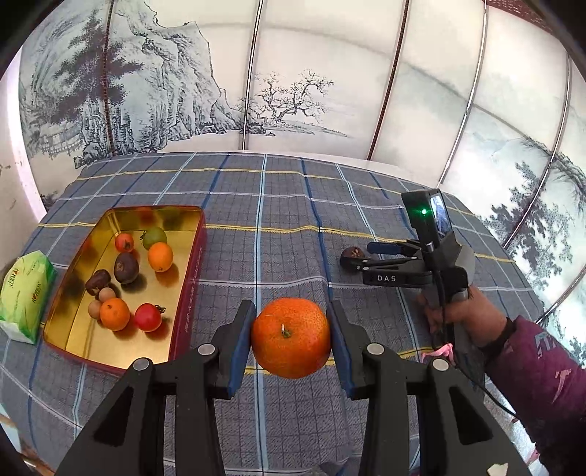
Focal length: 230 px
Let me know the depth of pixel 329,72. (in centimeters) 57.2 centimeters.
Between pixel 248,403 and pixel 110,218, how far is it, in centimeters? 32.7 centimeters.
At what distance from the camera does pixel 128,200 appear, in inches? 14.5 inches.
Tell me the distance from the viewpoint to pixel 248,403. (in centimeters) 17.4 centimeters.
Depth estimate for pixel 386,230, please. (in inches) 16.1 inches.
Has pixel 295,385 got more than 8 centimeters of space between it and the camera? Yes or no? Yes.
